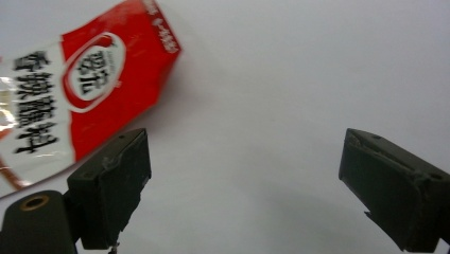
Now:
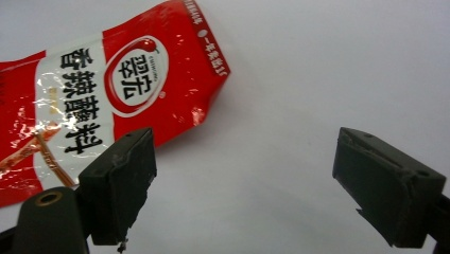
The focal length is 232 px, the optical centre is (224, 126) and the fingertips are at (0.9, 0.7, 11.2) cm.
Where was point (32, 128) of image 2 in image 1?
out of view
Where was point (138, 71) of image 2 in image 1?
[96, 66]
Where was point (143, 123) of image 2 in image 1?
[100, 115]
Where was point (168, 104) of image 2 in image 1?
[123, 92]
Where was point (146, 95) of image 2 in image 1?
[104, 88]
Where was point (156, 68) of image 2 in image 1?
[114, 61]
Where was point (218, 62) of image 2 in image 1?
[171, 45]
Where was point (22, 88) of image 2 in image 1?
out of view
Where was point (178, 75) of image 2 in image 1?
[134, 65]
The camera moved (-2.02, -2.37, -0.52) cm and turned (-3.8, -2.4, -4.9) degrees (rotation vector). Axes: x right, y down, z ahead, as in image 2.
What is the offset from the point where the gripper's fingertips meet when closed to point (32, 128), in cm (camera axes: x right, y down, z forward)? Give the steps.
Same point in image 1: out of view, so can't triangulate
Depth ≈ 17.9 cm
Right of the camera ≈ -15.0 cm
Down from the camera ≈ 0.1 cm
From the fingertips = (right, down, depth) - fingertips = (-15.0, 0.1, 17.9) - (0.9, 0.7, 11.2) = (-15.9, -0.6, 6.7) cm
Between the fingers? no
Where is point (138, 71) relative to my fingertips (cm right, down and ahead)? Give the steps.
Same point in image 1: (96, 66)
Lens distortion: small
With the camera's turn undone = (96, 66) rotated by (3.8, 2.4, 4.9) degrees = (112, 40)
Disparity in y = 40 - 71 = -31 px
Pixels from centre = 40 - 126 = -86 px
Depth = (focal length · move down - pixels from centre · move ahead) / disparity = (232 · (-2.37) - (-86) · (-0.52)) / (-31) = (-549.84 - 44.72) / (-31) = -594.56 / (-31) = 19.2 cm
Right of the camera = (x - centre x) · depth / focal length = (138 - 224) · 19.2 / 232 = -7.1 cm
Down from the camera = (y - centre y) · depth / focal length = (71 - 126) · 19.2 / 232 = -4.6 cm
From the fingertips = (right, down, depth) - fingertips = (-7.1, -4.6, 19.2) - (0.9, 0.7, 11.2) = (-8.0, -5.3, 8.0) cm
Between the fingers? no
